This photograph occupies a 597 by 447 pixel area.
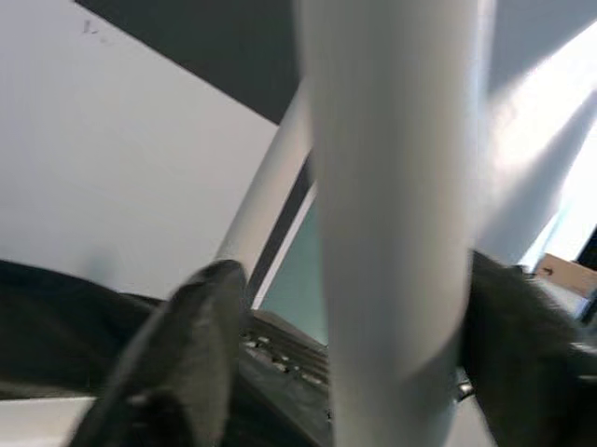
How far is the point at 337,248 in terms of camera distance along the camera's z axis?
0.072 m

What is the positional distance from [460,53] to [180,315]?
6.5cm

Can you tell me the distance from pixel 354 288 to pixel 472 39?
0.047 m

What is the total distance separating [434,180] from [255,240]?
0.222m

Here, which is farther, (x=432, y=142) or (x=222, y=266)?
(x=222, y=266)

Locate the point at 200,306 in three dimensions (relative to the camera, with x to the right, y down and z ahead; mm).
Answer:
(-20, 15, 73)

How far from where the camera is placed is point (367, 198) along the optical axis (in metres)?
0.065

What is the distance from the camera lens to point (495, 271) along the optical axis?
0.253 feet

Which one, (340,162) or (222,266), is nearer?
(340,162)

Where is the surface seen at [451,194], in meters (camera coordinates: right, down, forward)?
(0.025, -0.006, 0.066)

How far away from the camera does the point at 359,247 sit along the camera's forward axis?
2.69 inches

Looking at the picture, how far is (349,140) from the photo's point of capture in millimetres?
64

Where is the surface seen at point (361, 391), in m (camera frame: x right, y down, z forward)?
(0.011, 0.033, 0.079)

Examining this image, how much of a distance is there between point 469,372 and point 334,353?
0.028 m

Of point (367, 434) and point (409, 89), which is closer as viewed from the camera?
point (409, 89)

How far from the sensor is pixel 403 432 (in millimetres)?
80

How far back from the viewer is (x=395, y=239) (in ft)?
0.216

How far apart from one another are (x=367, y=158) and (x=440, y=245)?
0.020m

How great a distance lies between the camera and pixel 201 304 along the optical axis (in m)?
0.074

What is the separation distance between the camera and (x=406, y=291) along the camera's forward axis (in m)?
0.068

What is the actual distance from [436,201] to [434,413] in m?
0.046
